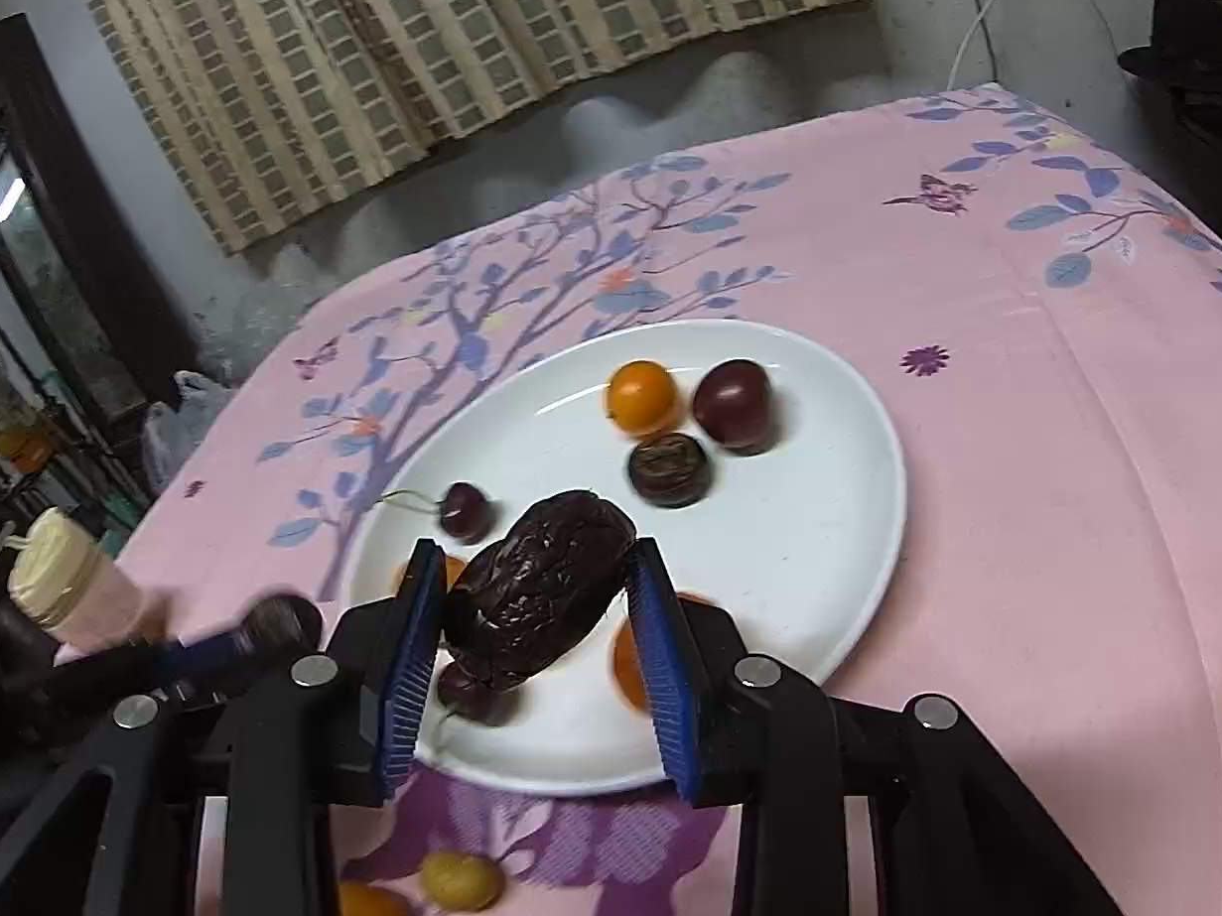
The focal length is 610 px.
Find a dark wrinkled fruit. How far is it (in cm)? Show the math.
Position in the image: (669, 471)
Edge pixels: (631, 485), (708, 458)
Apparent size = √((708 - 631)² + (485 - 458)²) = 82 px
True size ≈ 3.6 cm
Distance from the camera = focal length × true size / apparent size = 610 × 3.6 / 82 = 26.8 cm
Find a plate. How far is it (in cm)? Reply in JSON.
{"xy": [795, 530], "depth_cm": 22.7}
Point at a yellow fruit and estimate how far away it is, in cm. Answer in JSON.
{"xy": [465, 883], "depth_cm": 15.5}
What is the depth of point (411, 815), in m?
0.201
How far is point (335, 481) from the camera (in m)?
0.433
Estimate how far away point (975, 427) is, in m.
0.215
